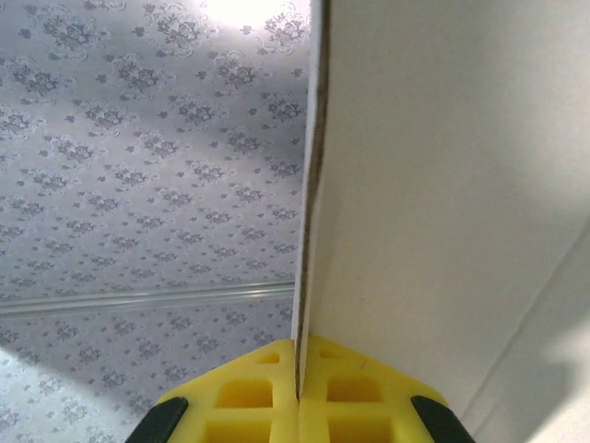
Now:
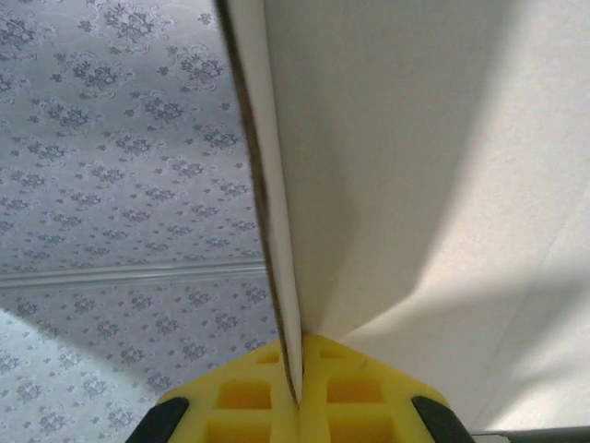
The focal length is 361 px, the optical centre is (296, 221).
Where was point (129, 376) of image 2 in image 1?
[111, 399]
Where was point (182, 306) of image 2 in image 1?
[165, 331]
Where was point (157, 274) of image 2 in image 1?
[140, 300]
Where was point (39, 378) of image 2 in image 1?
[17, 406]
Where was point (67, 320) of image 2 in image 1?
[49, 347]
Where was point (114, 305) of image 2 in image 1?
[97, 332]
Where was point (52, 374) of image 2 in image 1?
[31, 401]
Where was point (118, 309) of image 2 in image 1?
[101, 335]
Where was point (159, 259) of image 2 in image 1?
[143, 286]
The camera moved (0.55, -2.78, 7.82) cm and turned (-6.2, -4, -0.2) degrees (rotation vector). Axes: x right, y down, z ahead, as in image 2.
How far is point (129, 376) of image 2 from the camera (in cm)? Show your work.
Same point in image 1: (111, 399)
Lens distortion: small
With the camera's turn undone = (111, 399) rotated by (6.2, 4, 0.2) degrees = (149, 348)
Shift in y = 348 − 376 = -28 px
Pixels from centre = 348 − 221 = 127 px
Depth = (focal length × move down − pixels from centre × move ahead) ÷ shift = (361 × (-2.78) − 127 × 7.82) ÷ (-28) = (-1003.58 − 993.14) ÷ (-28) = -1996.72 ÷ (-28) = 71.3 cm
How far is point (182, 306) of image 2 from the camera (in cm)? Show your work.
Same point in image 1: (165, 331)
Lens distortion: small
With the camera's turn undone = (165, 331) rotated by (6.2, 4, 0.2) degrees = (196, 287)
Shift in y = 287 − 306 = -19 px
Pixels from centre = 287 − 221 = 66 px
Depth = (focal length × move down − pixels from centre × move ahead) ÷ shift = (361 × (-2.78) − 66 × 7.82) ÷ (-19) = (-1003.58 − 516.12) ÷ (-19) = -1519.7 ÷ (-19) = 80.0 cm
